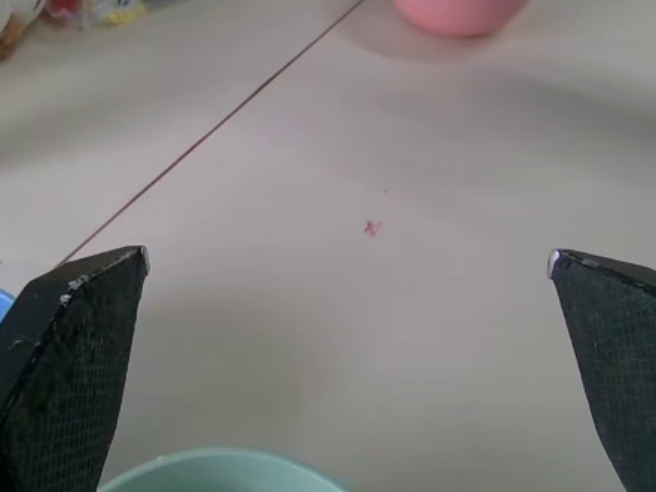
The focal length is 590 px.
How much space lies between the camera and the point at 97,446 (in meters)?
0.076

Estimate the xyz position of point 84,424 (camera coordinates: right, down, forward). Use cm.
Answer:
(-3.0, 2.2, 7.2)

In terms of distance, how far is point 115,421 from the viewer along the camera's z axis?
83 millimetres

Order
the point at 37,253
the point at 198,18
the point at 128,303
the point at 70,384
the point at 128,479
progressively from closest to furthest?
the point at 70,384
the point at 128,303
the point at 128,479
the point at 37,253
the point at 198,18

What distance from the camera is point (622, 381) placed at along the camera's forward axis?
0.082 meters

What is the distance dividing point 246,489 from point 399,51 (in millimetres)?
339

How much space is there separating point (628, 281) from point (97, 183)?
0.288m

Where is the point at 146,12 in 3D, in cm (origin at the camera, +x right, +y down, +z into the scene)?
(-13.4, -17.4, 41.8)

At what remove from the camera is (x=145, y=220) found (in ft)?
0.981

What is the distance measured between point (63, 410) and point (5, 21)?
361mm

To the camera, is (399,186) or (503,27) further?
(503,27)

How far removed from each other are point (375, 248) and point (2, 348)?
0.242 metres

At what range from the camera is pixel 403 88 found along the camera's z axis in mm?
392

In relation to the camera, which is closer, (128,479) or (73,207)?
(128,479)

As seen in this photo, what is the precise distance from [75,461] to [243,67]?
35.5 cm

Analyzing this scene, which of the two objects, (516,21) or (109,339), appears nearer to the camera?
(109,339)

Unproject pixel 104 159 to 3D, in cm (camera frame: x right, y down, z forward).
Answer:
(-12.7, -4.9, 32.5)

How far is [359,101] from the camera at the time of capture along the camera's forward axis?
14.93 inches

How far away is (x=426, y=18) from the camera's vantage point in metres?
0.414

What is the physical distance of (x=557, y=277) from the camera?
0.102 m

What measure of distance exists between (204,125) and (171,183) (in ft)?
0.172

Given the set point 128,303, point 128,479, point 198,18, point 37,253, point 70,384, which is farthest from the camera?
point 198,18

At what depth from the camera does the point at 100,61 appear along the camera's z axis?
38.1 cm
